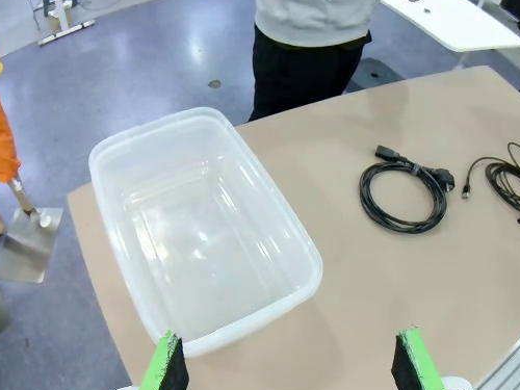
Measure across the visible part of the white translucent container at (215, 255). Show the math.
True size ≈ 21.2 cm
Edge pixels: (117, 262), (279, 192)
Apparent size = √((279 − 117)² + (262 − 192)²) = 176 px
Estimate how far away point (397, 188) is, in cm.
65.6
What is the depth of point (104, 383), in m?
1.194
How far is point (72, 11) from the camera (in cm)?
256.4
